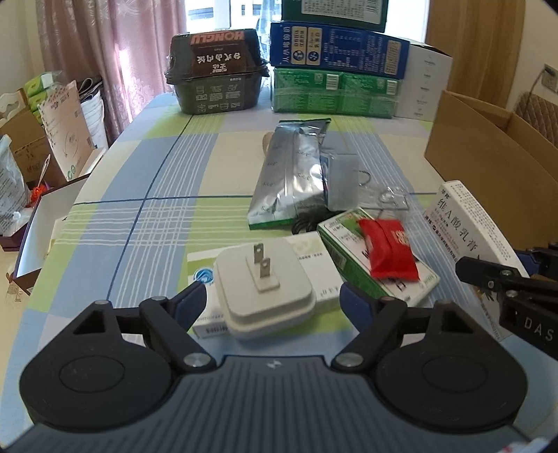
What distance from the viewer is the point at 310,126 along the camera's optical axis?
0.306m

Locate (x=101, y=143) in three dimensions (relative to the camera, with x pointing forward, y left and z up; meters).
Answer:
(1.193, 0.977, 0.448)

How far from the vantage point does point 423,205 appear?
30.4cm

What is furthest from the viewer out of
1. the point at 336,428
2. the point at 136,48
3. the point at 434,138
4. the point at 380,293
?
the point at 136,48

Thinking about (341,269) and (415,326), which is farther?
(341,269)

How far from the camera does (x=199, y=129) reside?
17.10 inches

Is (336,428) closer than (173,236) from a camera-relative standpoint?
Yes

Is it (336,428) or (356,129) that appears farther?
(356,129)

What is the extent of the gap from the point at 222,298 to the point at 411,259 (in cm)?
14.9

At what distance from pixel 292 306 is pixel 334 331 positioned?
2.34 inches

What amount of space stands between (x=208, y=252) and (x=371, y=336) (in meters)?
0.170

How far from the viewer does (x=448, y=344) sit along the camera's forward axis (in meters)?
0.057

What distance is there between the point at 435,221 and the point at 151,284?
0.251m

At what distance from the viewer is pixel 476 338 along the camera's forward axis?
5.5 cm

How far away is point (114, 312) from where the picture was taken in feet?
0.261

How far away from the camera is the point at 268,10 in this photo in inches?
55.02

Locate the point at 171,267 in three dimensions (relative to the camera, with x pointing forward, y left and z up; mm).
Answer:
(234, 98, -43)

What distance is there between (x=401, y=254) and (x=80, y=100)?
142.5cm

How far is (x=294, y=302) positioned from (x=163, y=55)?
4.941ft

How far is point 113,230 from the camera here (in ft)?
0.864

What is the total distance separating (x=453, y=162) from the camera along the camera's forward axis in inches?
12.35

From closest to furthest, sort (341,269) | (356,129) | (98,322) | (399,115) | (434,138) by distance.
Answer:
1. (98,322)
2. (341,269)
3. (434,138)
4. (356,129)
5. (399,115)

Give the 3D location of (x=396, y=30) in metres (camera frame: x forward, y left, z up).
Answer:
(0.628, -0.413, 0.645)
